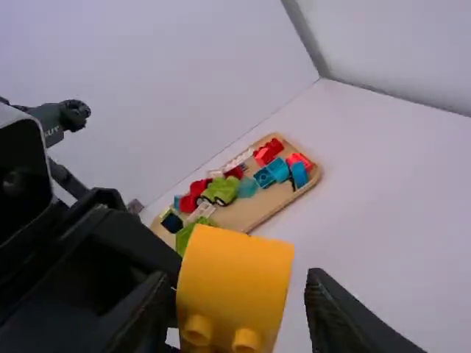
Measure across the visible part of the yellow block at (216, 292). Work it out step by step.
Actual size ≈ 3.1 cm
Opposite edges: (177, 285), (283, 306)
Size in the image = √((283 - 177)² + (306 - 285)²) = 108 px
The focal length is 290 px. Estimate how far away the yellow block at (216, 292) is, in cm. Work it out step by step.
Depth = focal length · actual size / size in the image = 290 · 3.1 / 108 = 8.3 cm
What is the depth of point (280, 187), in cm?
51.3
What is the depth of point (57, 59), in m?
0.638
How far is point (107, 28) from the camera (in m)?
0.634
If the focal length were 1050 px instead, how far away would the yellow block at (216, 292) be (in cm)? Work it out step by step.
Depth = focal length · actual size / size in the image = 1050 · 3.1 / 108 = 30.1 cm
